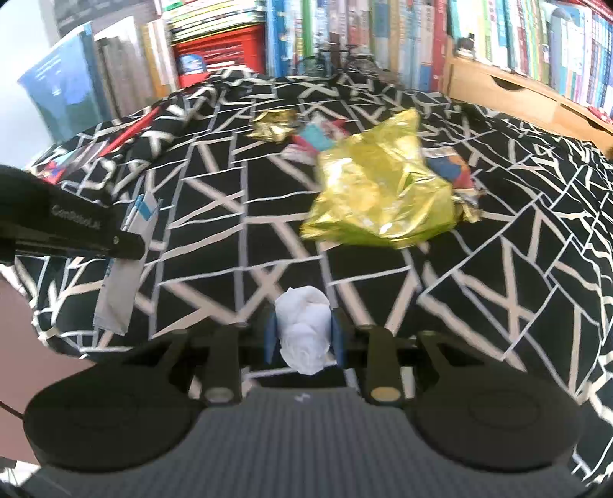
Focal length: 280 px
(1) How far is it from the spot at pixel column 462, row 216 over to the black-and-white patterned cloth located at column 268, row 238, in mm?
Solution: 182 millimetres
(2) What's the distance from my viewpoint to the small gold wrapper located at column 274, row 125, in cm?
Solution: 35.9 centimetres
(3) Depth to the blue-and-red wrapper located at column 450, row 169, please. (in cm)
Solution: 25.3 centimetres
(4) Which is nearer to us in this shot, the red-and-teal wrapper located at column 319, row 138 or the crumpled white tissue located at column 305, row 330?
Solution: The crumpled white tissue
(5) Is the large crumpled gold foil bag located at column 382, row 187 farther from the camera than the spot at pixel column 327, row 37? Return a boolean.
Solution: False
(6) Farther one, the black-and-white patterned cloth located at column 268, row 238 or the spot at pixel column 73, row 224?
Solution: The black-and-white patterned cloth located at column 268, row 238
